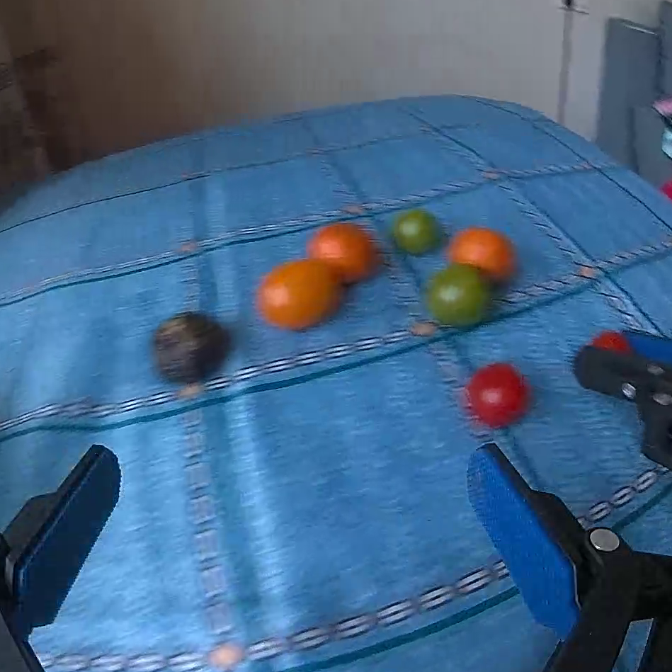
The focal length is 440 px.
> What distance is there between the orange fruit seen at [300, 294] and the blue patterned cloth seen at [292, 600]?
14.3 cm
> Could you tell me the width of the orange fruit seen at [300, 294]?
4.5 cm
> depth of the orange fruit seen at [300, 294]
21.9 cm
